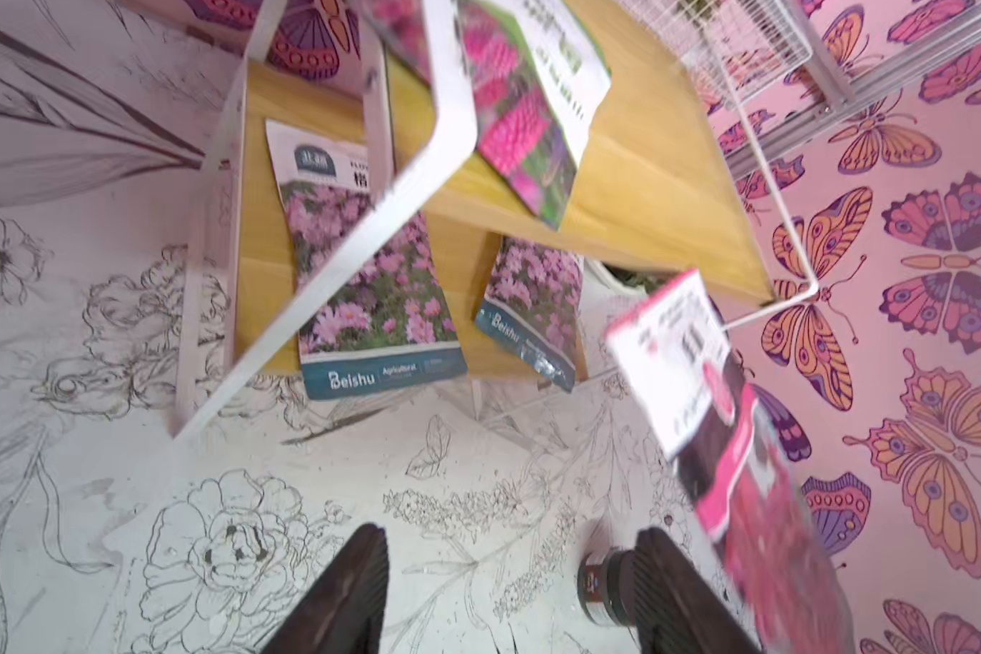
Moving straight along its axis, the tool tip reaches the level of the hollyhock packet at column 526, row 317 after 26.5 centimeters.
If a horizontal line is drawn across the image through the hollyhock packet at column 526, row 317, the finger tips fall below it.
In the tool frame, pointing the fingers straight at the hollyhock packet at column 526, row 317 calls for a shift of 0.8 centimeters right and 10.8 centimeters down.
